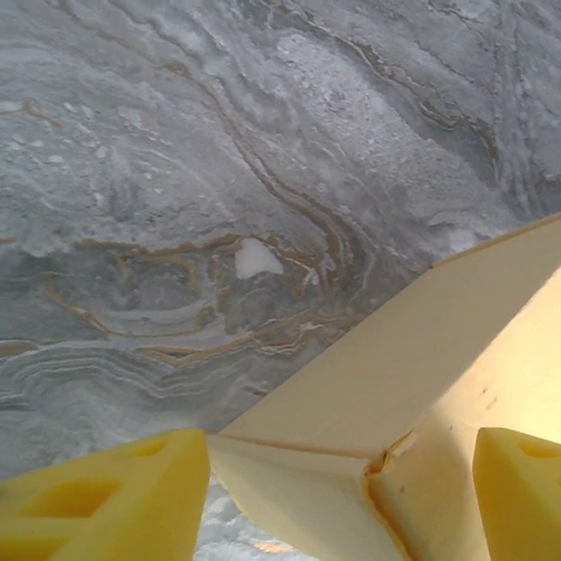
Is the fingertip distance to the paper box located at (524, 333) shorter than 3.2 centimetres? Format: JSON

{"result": false}

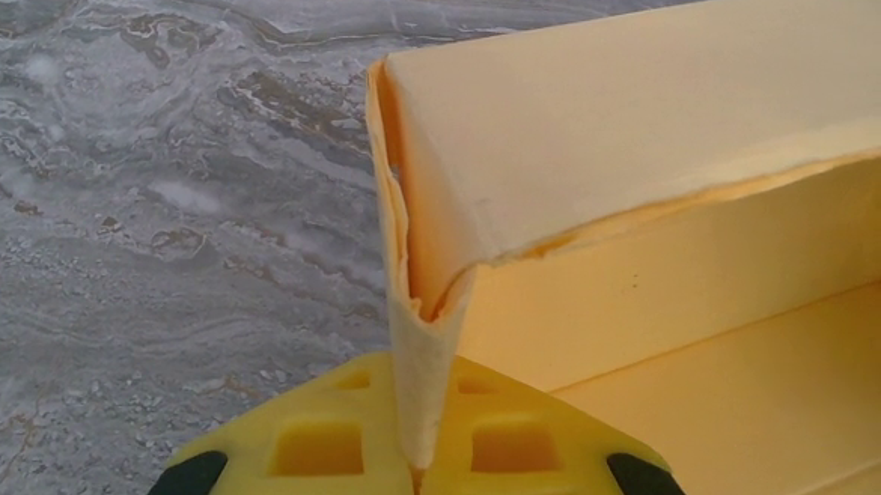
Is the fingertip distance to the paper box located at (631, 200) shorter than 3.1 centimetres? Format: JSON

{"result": false}

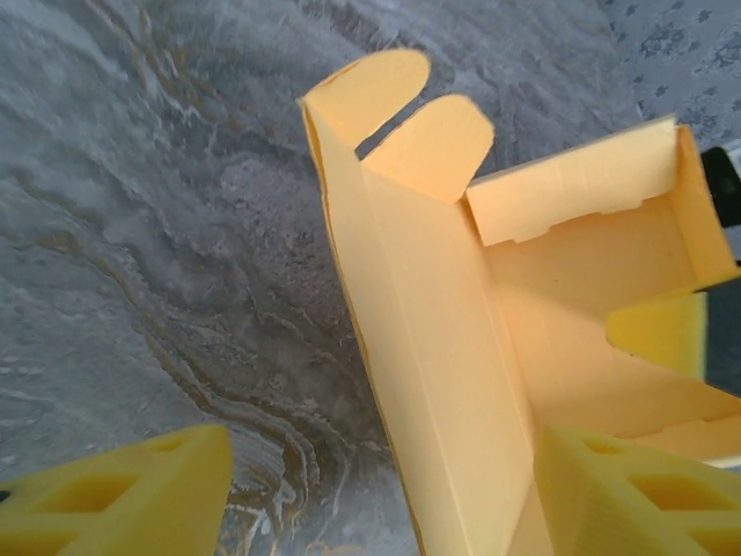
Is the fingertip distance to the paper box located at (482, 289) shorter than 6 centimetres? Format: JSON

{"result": false}

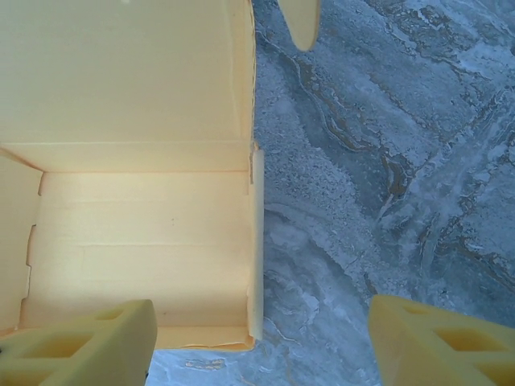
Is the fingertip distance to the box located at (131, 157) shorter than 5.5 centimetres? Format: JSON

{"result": false}

